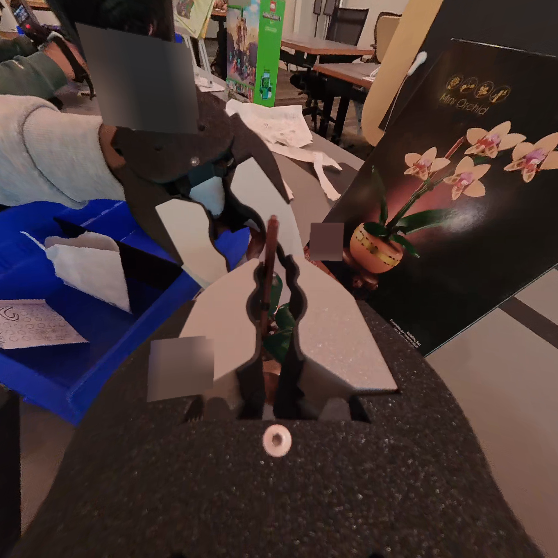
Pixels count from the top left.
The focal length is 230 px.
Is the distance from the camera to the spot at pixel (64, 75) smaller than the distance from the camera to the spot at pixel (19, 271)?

No

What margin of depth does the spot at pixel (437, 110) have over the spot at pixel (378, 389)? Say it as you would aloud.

Fifteen centimetres

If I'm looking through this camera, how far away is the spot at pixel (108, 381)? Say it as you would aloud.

Six centimetres

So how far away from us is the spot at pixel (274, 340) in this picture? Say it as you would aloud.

Nineteen centimetres

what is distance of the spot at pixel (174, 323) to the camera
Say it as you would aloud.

Eight centimetres

